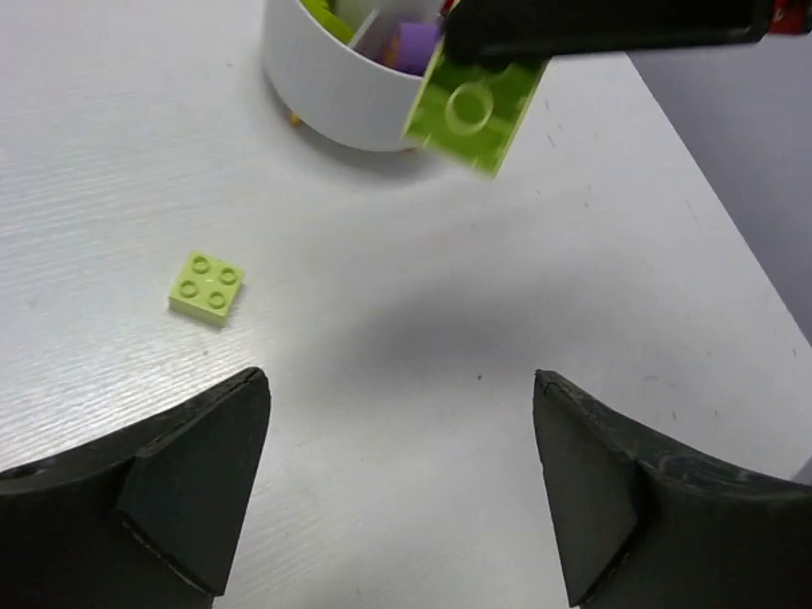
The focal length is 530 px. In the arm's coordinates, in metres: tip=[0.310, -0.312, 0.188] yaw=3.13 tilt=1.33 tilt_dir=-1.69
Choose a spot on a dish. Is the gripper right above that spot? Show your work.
Dish: at (336, 83)
Where the gripper would land: (279, 467)
Gap right in the image ≈ -0.005 m, after correcting for the viewing angle (in raw pixels, the point is right of the landing spot)
Gap up in the image ≈ 0.214 m
Image right, in the arm's axes = (cos(yaw), sin(yaw)) = (cos(3.13), sin(3.13)) = (-1.000, 0.012)
Image up, in the arm's axes = (-sin(yaw), cos(yaw)) = (-0.012, -1.000)
Move = gap right * image right + gap up * image up = -0.005 * (-1.000, 0.012) + 0.214 * (-0.012, -1.000) = (0.002, -0.214) m
Target = tip + move = (0.310, -0.312) + (0.002, -0.214) = (0.312, -0.526) m
Distance to move = sqrt(0.002^2 + (-0.214)^2) = 0.214 m
Lined up (within 0.02 m)? 0.214 >= 0.02, so no
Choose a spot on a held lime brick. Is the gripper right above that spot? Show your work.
Held lime brick: at (474, 110)
Where the gripper would land: (279, 467)
Gap right in the image ≈ 0.009 m
Gap up in the image ≈ 0.076 m
Image right, in the arm's axes = (cos(yaw), sin(yaw)) = (cos(3.13), sin(3.13)) = (-1.000, 0.012)
Image up, in the arm's axes = (-sin(yaw), cos(yaw)) = (-0.012, -1.000)
Move = gap right * image right + gap up * image up = 0.009 * (-1.000, 0.012) + 0.076 * (-0.012, -1.000) = (-0.010, -0.076) m
Target = tip + move = (0.310, -0.312) + (-0.010, -0.076) = (0.300, -0.388) m
Distance to move = sqrt((-0.010)^2 + (-0.076)^2) = 0.077 m
Lined up (within 0.02 m)? 0.077 >= 0.02, so no
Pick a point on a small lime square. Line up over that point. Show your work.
Small lime square: at (208, 287)
Where the gripper would land: (279, 467)
Gap right in the image ≈ -0.054 m
Gap up in the image ≈ 0.091 m
Image right, in the arm's axes = (cos(yaw), sin(yaw)) = (cos(3.13), sin(3.13)) = (-1.000, 0.012)
Image up, in the arm's axes = (-sin(yaw), cos(yaw)) = (-0.012, -1.000)
Move = gap right * image right + gap up * image up = -0.054 * (-1.000, 0.012) + 0.091 * (-0.012, -1.000) = (0.053, -0.092) m
Target = tip + move = (0.310, -0.312) + (0.053, -0.092) = (0.363, -0.404) m
Distance to move = sqrt(0.053^2 + (-0.092)^2) = 0.106 m
Lined up already (within 0.02 m)? 0.106 >= 0.02, so no
